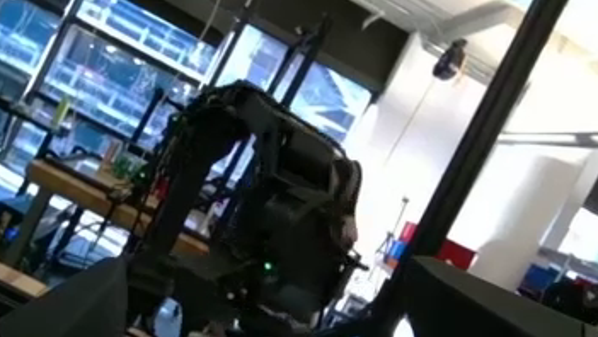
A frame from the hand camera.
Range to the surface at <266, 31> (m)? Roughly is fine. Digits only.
5.1
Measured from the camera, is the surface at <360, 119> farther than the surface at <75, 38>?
Yes
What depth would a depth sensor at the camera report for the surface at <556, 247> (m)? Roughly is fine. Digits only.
4.7
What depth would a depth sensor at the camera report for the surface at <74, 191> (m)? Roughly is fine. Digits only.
2.0
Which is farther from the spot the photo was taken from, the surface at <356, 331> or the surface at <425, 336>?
surface at <356, 331>
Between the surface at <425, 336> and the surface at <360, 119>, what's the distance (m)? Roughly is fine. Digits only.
5.3
